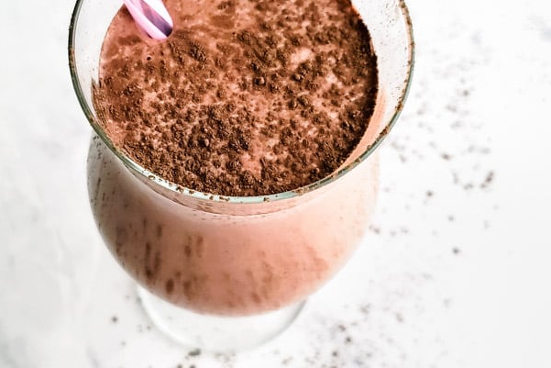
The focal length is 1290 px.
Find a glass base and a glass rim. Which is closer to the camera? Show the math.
Glass base: at (216, 325), depth ≈ 43.7 cm
Glass rim: at (217, 196), depth ≈ 31.9 cm
Compare the depths: 31.9 < 43.7
Answer: glass rim
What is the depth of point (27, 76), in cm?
46.1
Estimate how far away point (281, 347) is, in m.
0.425
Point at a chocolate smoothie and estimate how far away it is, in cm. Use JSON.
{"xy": [235, 137], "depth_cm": 34.9}
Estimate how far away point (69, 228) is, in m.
0.441
